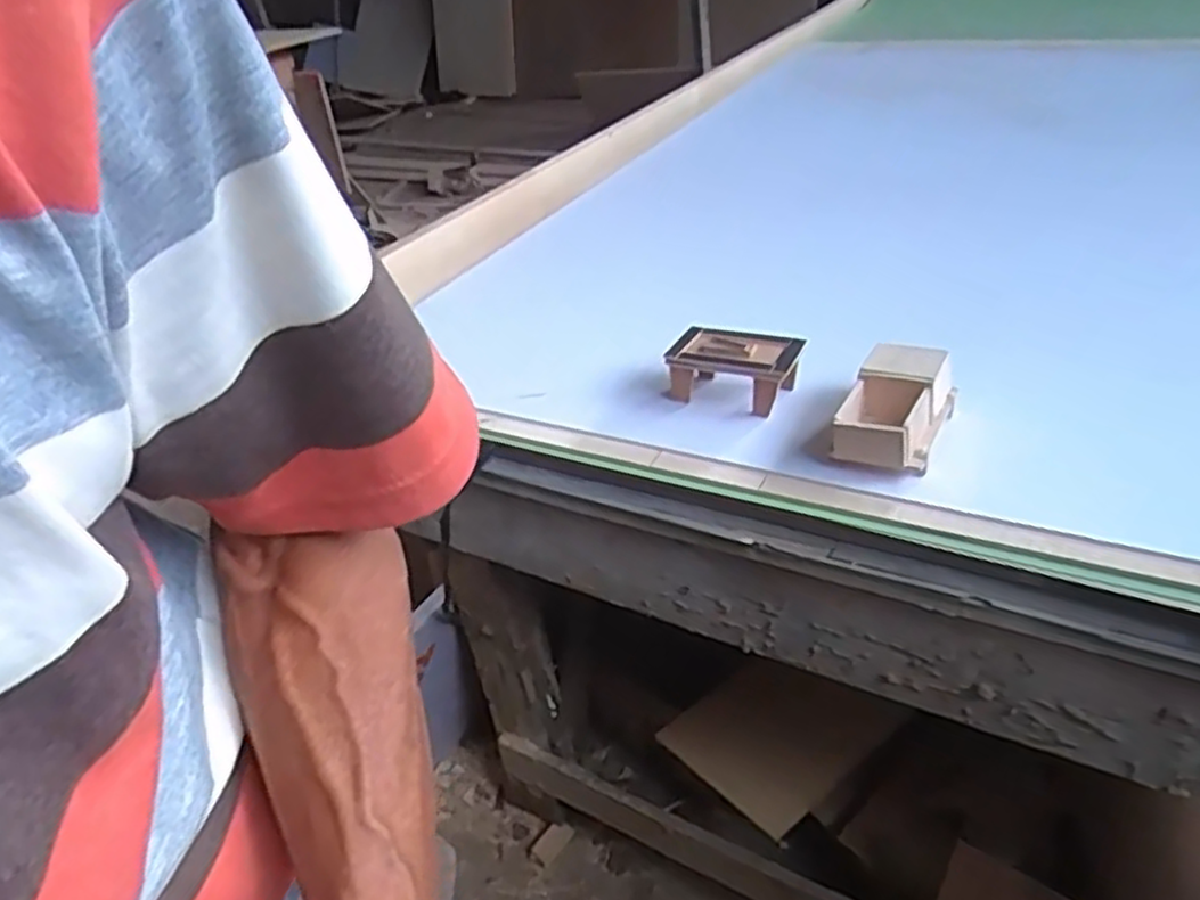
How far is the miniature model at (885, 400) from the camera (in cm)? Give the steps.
Edges: (895, 343), (895, 472)
True size ~ 10.4 cm
Size in pixels = 472 - 343 = 129 px
Focal length ~ 820 px
Distance from the camera = focal length * true size / size in pixels = 820 * 10.4 / 129 = 66.1 cm
